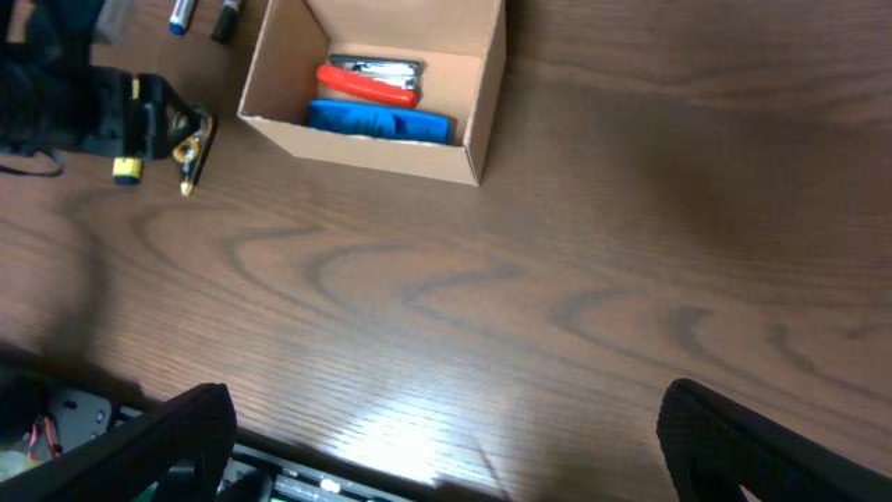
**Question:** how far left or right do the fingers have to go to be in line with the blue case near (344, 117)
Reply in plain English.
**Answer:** The lateral shift required before the jaws line up with the blue case is 9.4 centimetres left.

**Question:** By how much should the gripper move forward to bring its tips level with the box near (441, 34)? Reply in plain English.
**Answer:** To be level with the box, the gripper must still advance 39.4 centimetres.

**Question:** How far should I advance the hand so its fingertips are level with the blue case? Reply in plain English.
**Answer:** The approach depth from the fingertips to the blue case is about 36.5 centimetres.

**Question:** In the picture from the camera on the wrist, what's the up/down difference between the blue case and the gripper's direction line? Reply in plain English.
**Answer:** The TCP, moving up or down in the tool frame to center on the blue case, needs to go 0.7 centimetres up.

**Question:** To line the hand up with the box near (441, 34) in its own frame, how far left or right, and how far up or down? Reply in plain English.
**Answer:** To line the gripper up with the box near (441, 34) in its own frame, it should move 0.4 centimetres left and 7.9 centimetres up.

